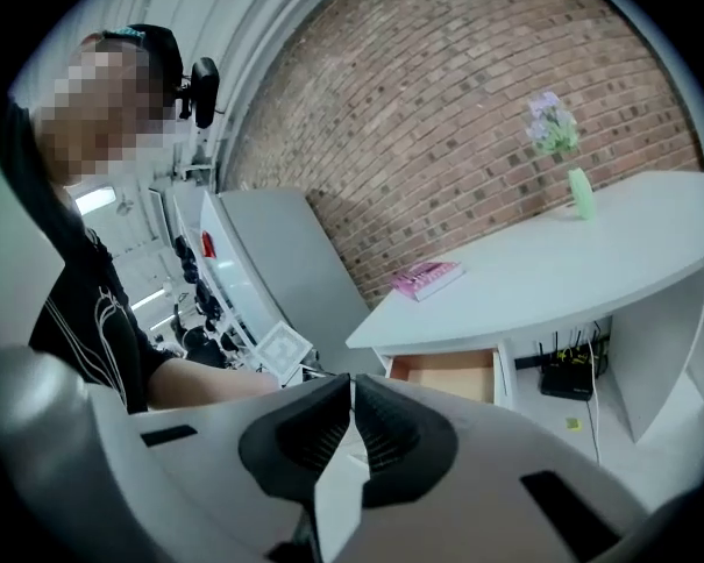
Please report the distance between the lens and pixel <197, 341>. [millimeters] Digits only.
1304
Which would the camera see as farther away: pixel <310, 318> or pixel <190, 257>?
pixel <190, 257>
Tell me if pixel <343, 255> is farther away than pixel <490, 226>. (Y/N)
Y
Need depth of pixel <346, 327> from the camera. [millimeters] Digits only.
989
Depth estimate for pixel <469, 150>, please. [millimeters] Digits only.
565
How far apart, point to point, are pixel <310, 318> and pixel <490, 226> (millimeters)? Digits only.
951
